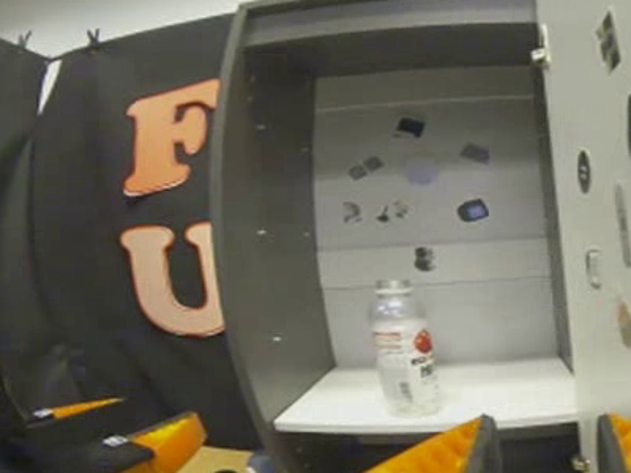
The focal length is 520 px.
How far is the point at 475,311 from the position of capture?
71.6 cm

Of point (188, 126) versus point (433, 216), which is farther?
point (188, 126)

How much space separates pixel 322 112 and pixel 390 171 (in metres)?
0.162

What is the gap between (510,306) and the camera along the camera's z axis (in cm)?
70.1

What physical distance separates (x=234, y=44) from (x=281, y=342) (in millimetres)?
400

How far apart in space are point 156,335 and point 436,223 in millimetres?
679

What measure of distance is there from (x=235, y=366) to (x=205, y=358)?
1.787 ft

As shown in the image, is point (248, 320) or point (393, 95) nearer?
point (248, 320)

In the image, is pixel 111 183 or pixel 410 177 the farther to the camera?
pixel 111 183

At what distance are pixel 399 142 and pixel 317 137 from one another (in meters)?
0.135

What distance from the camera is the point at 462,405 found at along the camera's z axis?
541mm

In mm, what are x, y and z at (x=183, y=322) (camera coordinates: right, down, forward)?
(-292, 195, 1035)

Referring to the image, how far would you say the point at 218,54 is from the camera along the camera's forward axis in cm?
103.8

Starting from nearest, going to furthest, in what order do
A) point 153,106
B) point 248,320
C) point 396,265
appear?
point 248,320
point 396,265
point 153,106

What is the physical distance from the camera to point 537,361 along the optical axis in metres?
0.653

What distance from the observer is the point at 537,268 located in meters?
0.691

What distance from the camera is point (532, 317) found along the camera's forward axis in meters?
0.689

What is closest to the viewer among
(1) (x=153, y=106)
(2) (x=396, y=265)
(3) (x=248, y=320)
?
(3) (x=248, y=320)

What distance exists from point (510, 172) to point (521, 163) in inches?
0.97

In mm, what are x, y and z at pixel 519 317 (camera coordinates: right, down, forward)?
(299, 141, 695)

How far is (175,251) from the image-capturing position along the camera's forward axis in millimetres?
1039

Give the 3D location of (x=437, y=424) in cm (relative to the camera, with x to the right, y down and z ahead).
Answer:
(11.7, 23.2, 50.1)

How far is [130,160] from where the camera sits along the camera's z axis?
1.058m
